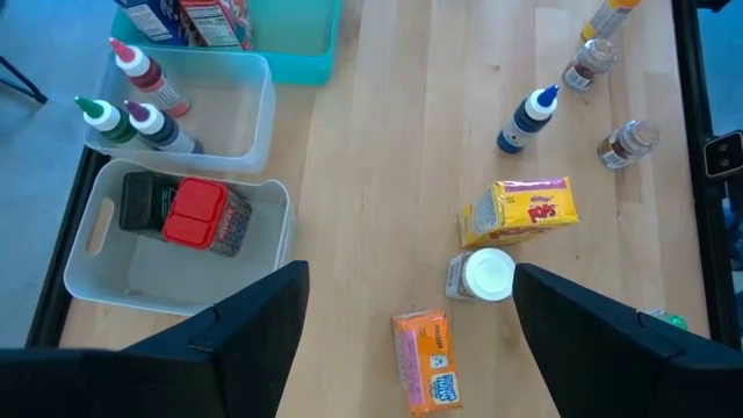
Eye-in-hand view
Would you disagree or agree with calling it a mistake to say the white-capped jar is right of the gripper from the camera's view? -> disagree
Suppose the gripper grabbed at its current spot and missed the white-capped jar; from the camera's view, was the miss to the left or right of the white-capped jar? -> left
